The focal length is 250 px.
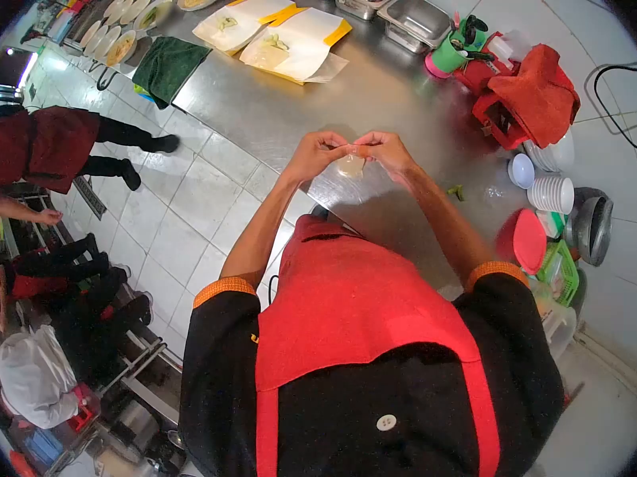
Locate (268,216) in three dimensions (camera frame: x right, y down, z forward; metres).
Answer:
(-0.081, -0.036, 0.395)

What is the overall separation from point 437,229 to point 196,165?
1.52 metres

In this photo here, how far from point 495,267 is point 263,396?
35.3cm

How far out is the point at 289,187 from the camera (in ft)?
1.33

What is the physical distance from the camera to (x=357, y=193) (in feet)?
1.74

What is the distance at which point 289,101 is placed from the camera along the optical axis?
1.639ft

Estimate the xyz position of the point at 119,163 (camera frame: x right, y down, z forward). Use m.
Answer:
(-1.533, -0.596, 1.353)

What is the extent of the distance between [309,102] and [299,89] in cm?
4.7

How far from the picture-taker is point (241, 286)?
35.2 centimetres

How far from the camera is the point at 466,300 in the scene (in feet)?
1.07

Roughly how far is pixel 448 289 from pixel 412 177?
12.64 inches

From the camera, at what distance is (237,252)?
14.89 inches

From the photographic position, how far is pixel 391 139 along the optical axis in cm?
41.0

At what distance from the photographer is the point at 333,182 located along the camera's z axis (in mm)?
532

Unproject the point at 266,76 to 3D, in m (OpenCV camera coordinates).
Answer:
(-0.125, -0.396, 0.492)

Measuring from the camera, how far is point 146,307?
5.153 ft

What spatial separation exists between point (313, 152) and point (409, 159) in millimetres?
167

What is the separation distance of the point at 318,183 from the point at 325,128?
0.13m
